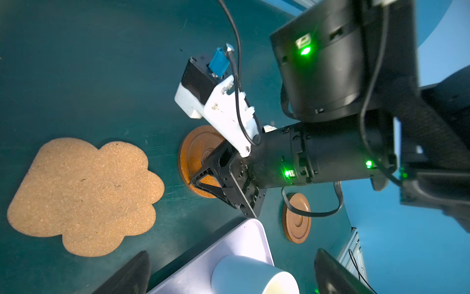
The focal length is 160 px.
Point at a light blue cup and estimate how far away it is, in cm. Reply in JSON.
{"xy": [243, 275], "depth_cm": 20.8}
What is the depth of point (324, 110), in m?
0.10
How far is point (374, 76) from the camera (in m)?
0.09
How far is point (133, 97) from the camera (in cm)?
20.8
